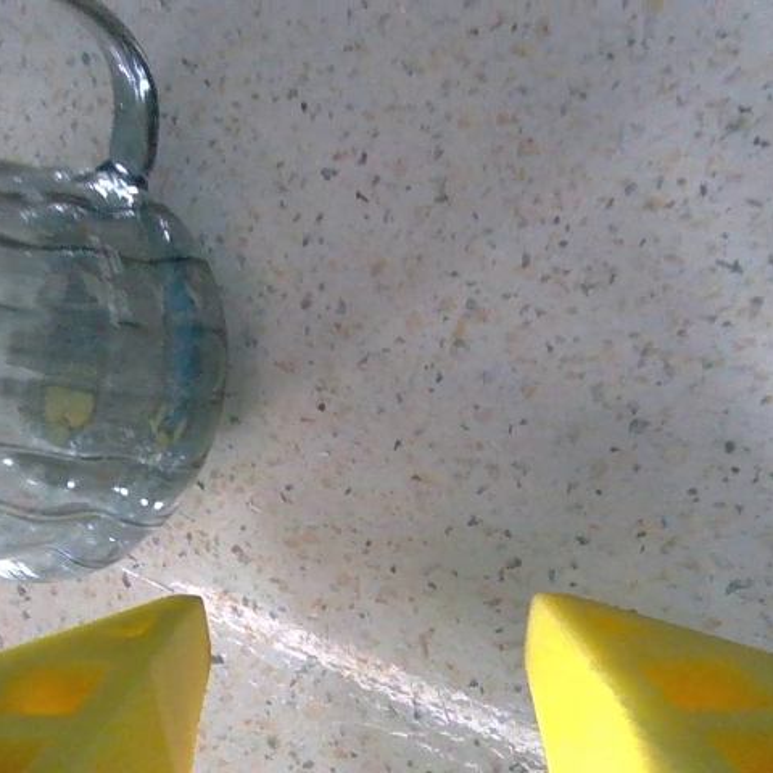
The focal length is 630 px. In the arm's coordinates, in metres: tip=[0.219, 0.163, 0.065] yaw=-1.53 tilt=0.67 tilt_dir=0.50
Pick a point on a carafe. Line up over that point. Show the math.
Carafe: pixel (18, 371)
Spot straight below the gripper: (446, 571)
Offset right in the image ≈ -0.060 m
Offset up in the image ≈ 0.040 m
Image right, in the arm's axes = (cos(yaw), sin(yaw)) = (cos(-1.53), sin(-1.53)) = (0.041, -0.999)
Image up, in the arm's axes = (-sin(yaw), cos(yaw)) = (0.999, 0.041)
Move = offset right × image right + offset up × image up = -0.060 × (0.041, -0.999) + 0.040 × (0.999, 0.041) = (0.038, 0.062) m
Goal = tip + move = (0.219, 0.163) + (0.038, 0.062) = (0.257, 0.225) m
Length of the move = √(0.038² + 0.062²) = 0.073 m
Lined up before moving (within 0.02 m)? 0.073 ≥ 0.02, so no
